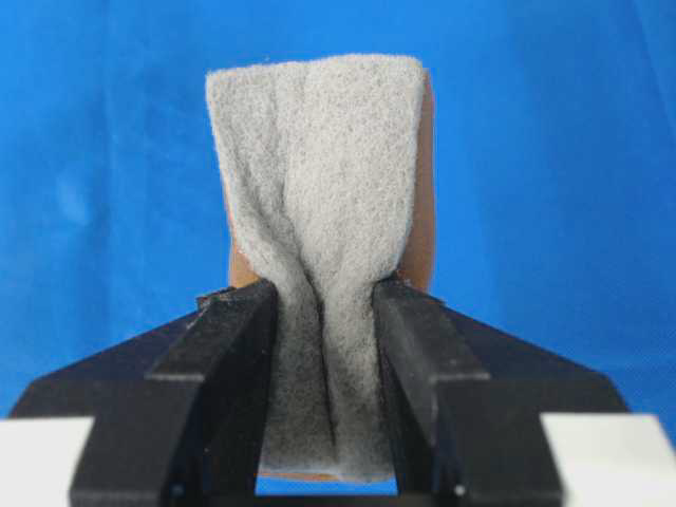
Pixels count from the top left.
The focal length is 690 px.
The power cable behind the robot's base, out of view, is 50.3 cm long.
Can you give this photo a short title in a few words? Grey cloth gripped over blue
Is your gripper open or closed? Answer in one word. Closed
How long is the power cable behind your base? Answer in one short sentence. The power cable is 50.3 cm long.
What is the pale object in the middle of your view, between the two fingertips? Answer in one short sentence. It is a light grey, fuzzy-textured piece of cloth.
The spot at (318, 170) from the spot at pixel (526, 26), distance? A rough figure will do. About 26 cm
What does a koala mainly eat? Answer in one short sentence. A koala mainly eats eucalyptus leaves.
